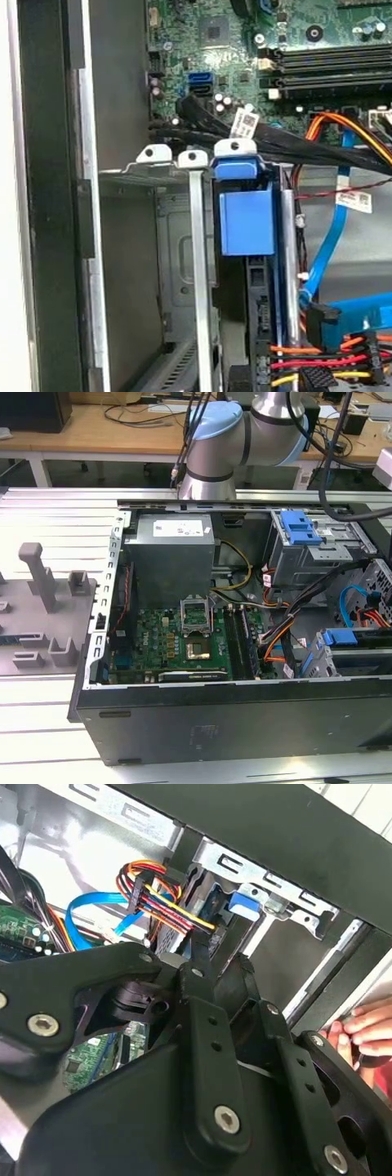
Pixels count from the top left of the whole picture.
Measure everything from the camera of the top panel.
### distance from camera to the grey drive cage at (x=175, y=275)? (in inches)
13.9 in

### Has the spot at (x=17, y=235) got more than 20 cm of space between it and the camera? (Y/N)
Y

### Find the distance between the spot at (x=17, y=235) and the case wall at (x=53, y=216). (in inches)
8.6 in

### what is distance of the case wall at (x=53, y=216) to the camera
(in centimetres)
18.9 cm

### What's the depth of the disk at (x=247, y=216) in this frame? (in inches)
7.4 in

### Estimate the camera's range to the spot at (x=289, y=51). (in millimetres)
319 mm

